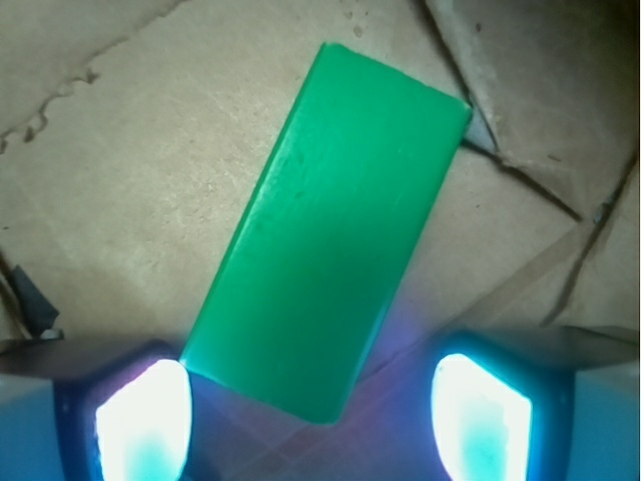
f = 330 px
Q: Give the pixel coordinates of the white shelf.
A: no white shelf visible
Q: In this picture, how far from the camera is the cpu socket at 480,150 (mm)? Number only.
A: not in the image
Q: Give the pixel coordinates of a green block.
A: 331,234
